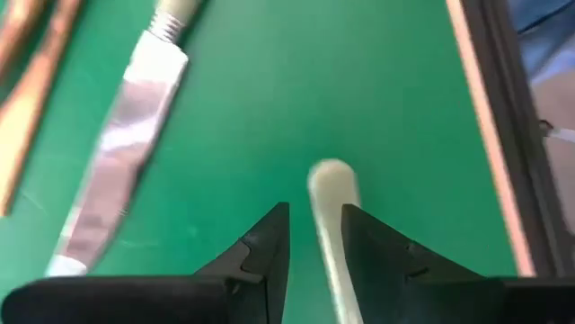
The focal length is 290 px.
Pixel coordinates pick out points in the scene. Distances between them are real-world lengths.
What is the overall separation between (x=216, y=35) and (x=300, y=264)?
0.355 ft

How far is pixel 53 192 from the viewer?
12.6cm

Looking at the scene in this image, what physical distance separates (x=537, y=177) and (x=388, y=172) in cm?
7.1

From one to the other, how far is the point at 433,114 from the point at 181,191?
119mm

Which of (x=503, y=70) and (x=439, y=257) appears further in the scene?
(x=503, y=70)

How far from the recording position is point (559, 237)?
137mm

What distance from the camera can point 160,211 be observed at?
0.128m

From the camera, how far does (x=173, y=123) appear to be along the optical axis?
0.127m

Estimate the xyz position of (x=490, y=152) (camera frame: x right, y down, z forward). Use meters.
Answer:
(0.093, -0.006, 0.134)

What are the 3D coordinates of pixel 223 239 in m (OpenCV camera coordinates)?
(-0.030, 0.033, 0.130)

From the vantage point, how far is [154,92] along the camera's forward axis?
0.415ft

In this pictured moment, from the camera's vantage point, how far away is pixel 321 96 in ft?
0.427

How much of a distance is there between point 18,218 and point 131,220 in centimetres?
4.8

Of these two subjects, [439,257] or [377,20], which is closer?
[439,257]

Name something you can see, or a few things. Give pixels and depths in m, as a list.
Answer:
- silver-bladed knife (117,162): 0.126 m
- cream handle (331,194): 0.128 m

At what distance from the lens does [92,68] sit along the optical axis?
126mm

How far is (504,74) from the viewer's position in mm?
132
